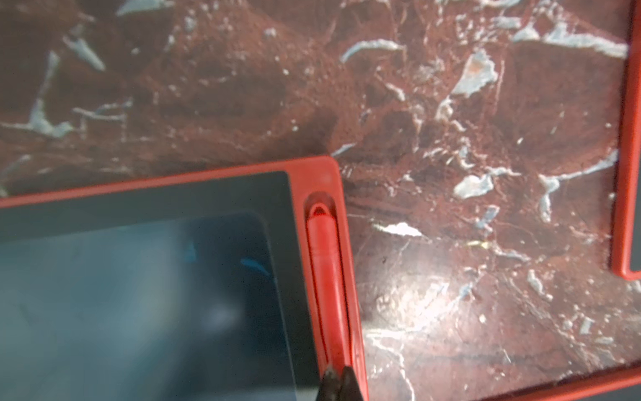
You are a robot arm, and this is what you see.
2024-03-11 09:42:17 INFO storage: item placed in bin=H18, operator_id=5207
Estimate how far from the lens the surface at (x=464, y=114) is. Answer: roughly 8.6 cm
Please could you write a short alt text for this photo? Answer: A red-framed tablet with a matching stylus lies on a reddish-brown marbled surface with pale veins.
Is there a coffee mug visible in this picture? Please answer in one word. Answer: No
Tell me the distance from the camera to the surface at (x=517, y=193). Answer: roughly 9.1 cm
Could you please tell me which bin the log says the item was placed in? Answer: The log says the item was placed in bin H18.
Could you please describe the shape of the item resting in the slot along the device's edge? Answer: Long and thin, like a pen
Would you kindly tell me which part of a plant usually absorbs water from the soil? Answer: The roots usually absorb water from the soil.
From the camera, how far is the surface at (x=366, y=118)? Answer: roughly 8.5 cm
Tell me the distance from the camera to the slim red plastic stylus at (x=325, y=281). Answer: roughly 8.8 cm
